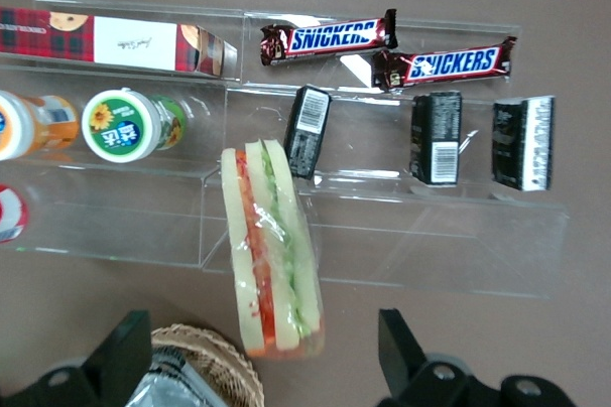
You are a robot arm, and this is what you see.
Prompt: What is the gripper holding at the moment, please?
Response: Nothing, it's empty.

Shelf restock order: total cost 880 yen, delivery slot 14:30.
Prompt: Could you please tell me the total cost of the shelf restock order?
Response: 880 yen

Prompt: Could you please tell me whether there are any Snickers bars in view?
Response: Yes, there are.

Prompt: if the hand moves 4 centimeters straight ahead, does it still fall short of the sandwich near (270, 252)
Response: Yes.

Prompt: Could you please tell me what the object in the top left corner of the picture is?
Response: It is a long red plaid box with a white label and pictures of cookies on it.

